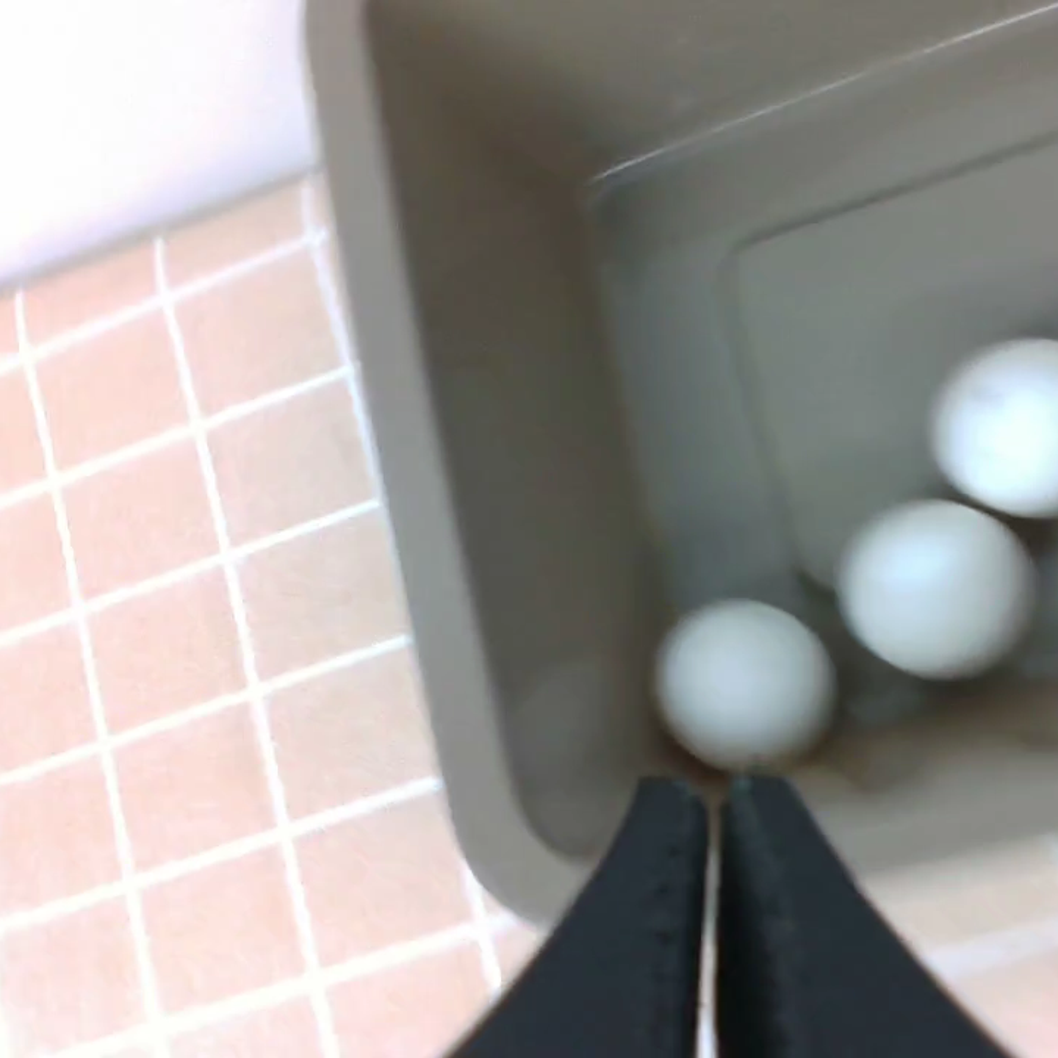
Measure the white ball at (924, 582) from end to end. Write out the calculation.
Real size ~ 4.4 cm
Edges: (850, 545), (1022, 631)
Size in pixels = sqrt((1022 - 850)**2 + (631 - 545)**2) = 192 px
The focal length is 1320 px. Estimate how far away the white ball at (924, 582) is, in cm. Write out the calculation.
Depth = focal length * real size / size in pixels = 1320 * 4.4 / 192 = 30.3 cm
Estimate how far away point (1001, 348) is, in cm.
31.0
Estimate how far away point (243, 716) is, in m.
0.37
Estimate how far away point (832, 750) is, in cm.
30.7
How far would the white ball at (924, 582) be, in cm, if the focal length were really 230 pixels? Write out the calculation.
Depth = focal length * real size / size in pixels = 230 * 4.4 / 192 = 5.3 cm
